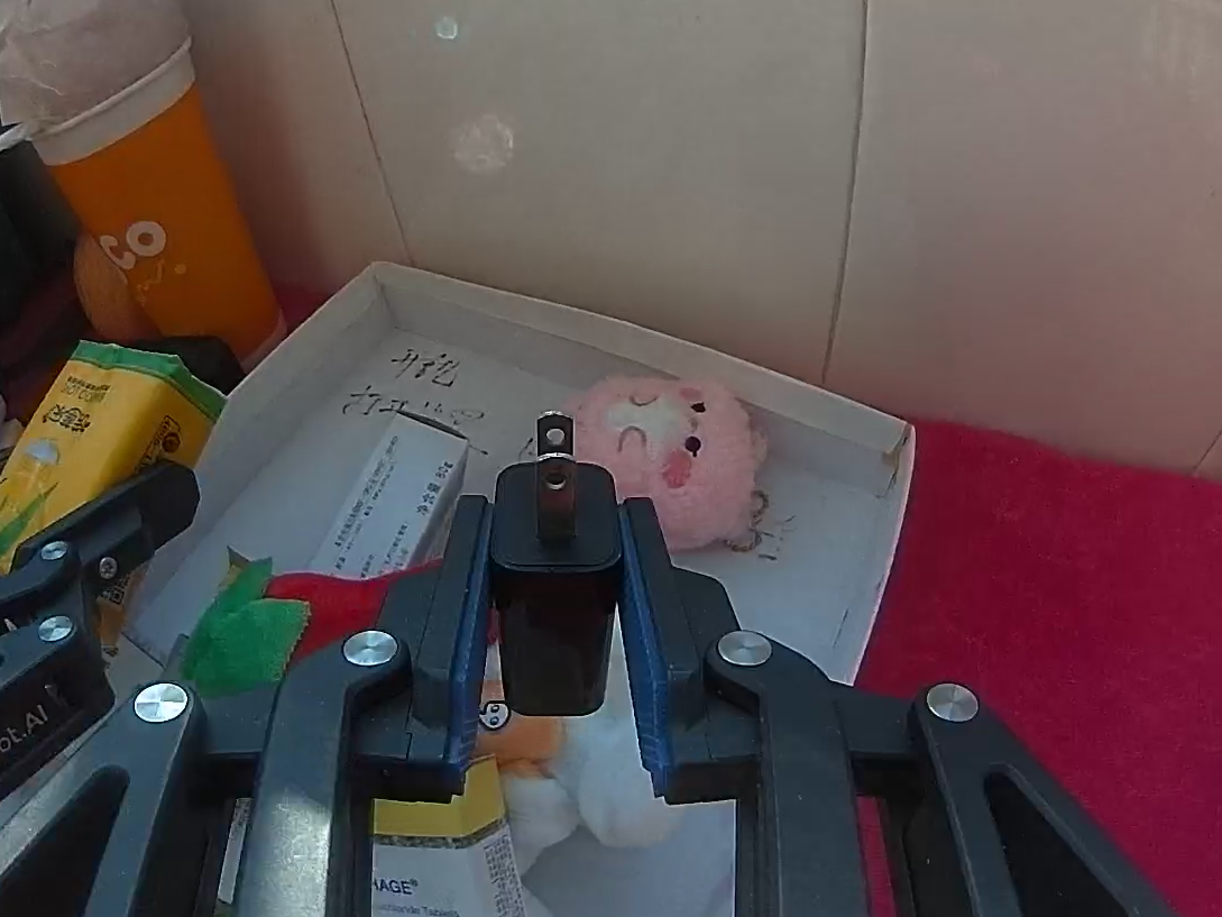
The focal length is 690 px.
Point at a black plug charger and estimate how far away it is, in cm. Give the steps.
Position in the image: (557, 593)
Endpoints: (489, 565), (623, 565)
Size in pixels = 623 - 489 = 134 px
Real size ≈ 1.9 cm
Distance from the camera = focal length * real size / size in pixels = 690 * 1.9 / 134 = 9.8 cm
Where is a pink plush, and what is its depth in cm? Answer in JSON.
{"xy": [667, 458], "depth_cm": 22.1}
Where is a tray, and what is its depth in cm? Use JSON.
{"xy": [891, 492], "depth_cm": 21.5}
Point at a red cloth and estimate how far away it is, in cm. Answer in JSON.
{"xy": [1099, 610], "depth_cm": 18.5}
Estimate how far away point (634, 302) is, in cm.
29.2
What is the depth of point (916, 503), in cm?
23.8
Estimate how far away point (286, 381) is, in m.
0.29
